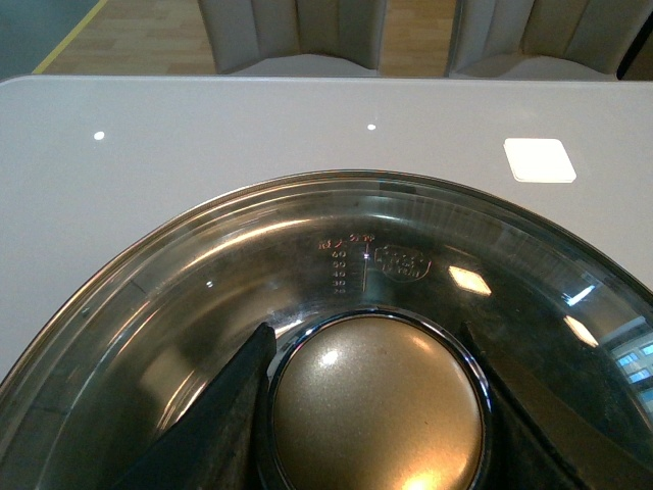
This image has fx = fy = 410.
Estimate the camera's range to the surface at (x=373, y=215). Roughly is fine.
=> 19 cm
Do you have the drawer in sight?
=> no
